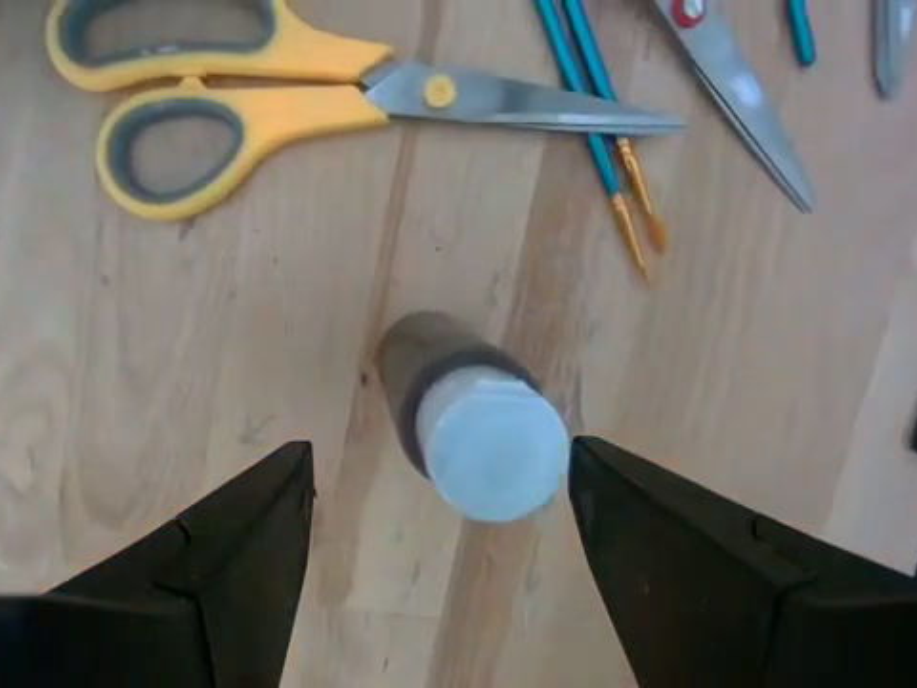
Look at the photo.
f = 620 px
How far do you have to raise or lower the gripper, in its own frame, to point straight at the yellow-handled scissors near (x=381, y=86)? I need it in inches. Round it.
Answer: Move 3 inches up.
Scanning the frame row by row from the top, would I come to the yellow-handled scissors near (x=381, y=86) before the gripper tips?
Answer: Yes.
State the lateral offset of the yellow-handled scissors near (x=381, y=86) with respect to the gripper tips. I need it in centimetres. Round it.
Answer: 1 centimetre to the left.
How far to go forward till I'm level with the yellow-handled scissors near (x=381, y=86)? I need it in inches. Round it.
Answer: 4 inches.
